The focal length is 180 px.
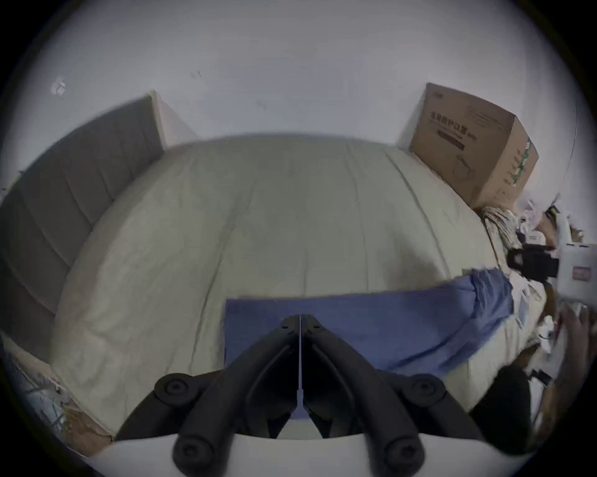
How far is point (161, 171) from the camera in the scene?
529 mm

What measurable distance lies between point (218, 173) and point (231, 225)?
0.260 m

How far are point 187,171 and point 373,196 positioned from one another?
0.612 m

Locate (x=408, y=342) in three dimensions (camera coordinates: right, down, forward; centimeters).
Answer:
(16.1, 15.2, 20.0)

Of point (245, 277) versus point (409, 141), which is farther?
point (409, 141)

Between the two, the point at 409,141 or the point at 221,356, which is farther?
the point at 409,141

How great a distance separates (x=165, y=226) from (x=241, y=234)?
19.9cm

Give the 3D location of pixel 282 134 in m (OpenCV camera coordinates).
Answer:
(-0.083, -0.532, 0.796)

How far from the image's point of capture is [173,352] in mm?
178

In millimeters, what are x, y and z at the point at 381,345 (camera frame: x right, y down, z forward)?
(114, 147, 199)

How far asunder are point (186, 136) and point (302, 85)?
0.680 meters

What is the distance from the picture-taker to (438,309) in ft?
0.778

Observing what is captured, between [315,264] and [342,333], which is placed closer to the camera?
[342,333]

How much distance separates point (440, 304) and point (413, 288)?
0.065 meters

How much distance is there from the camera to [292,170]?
0.519 meters

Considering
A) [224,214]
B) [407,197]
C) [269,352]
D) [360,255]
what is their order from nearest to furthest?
[269,352] → [360,255] → [224,214] → [407,197]

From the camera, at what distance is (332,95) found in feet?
2.257

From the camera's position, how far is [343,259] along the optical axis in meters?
0.310

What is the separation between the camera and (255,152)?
616 millimetres

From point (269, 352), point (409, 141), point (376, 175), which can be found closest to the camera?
point (269, 352)

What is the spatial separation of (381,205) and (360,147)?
491 millimetres

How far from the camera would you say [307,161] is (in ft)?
1.890

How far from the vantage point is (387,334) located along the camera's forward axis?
209 millimetres
